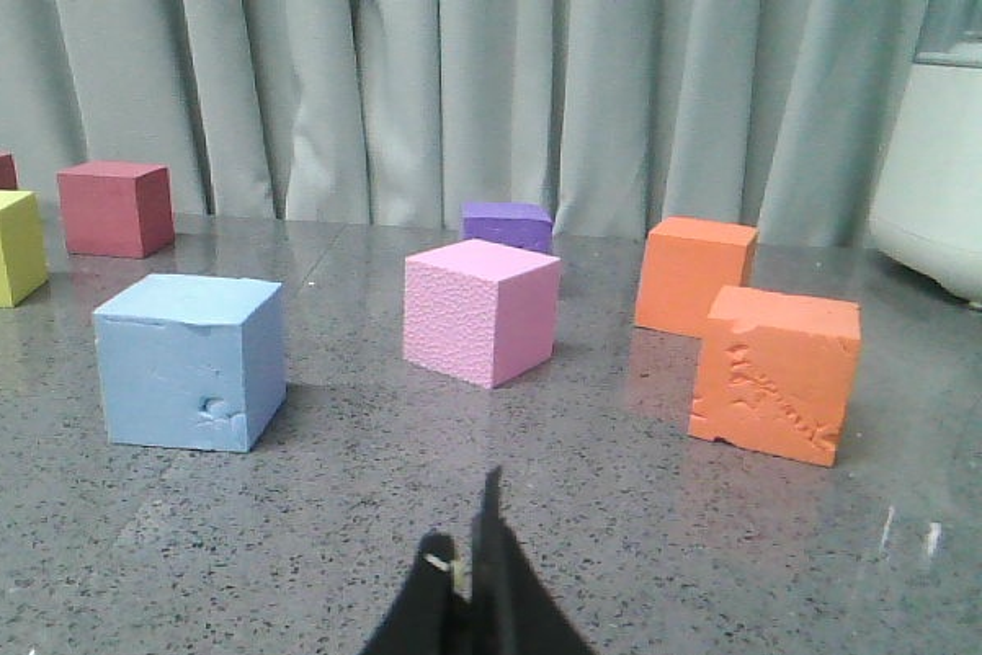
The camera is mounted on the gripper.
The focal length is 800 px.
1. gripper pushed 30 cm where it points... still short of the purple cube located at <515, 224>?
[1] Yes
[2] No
[1] Yes
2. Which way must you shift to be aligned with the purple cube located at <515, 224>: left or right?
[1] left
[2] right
[2] right
